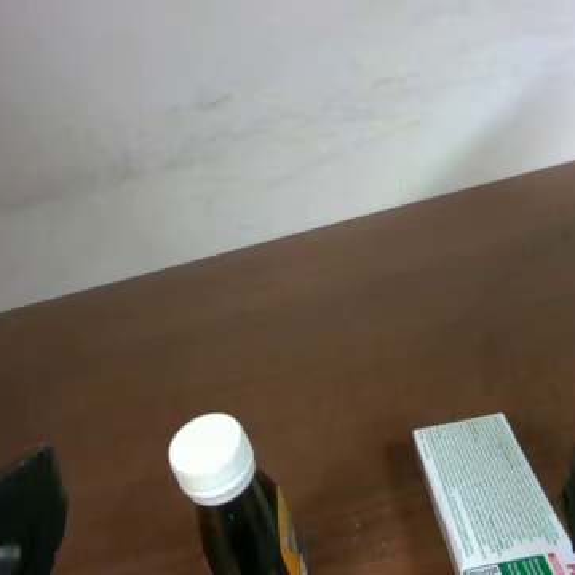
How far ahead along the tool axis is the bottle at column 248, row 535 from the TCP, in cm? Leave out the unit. 5.7
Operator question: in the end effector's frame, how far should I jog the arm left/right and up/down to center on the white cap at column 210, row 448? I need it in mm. 36 to the left and 52 down
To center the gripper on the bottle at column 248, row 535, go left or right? left
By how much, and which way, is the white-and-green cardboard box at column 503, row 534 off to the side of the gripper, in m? 0.083 to the right
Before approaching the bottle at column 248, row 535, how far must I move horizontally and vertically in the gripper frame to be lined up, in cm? 2.5 to the left and 8.9 down
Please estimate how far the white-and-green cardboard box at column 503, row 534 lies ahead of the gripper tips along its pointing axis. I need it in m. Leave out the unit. 0.087
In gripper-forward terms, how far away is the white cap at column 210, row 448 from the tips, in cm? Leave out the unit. 6.2
